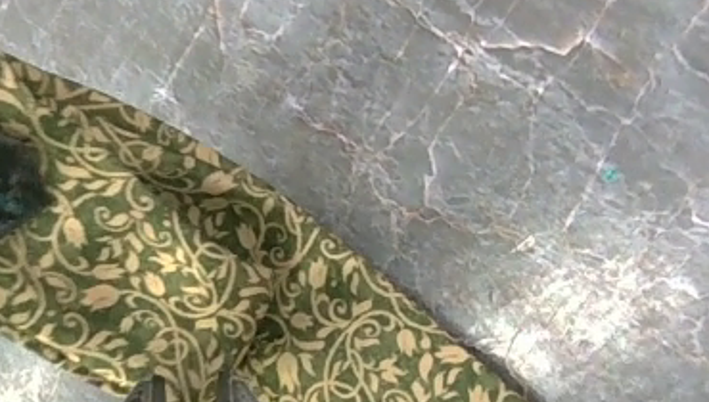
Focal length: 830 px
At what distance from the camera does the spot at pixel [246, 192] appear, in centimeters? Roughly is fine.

17

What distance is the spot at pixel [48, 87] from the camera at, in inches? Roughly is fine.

5

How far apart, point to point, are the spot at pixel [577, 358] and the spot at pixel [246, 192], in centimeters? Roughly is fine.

7

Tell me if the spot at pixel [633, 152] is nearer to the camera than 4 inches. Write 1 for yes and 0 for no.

0

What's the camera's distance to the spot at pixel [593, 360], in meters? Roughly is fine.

0.16

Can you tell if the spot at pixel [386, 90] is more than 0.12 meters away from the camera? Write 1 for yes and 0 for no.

1

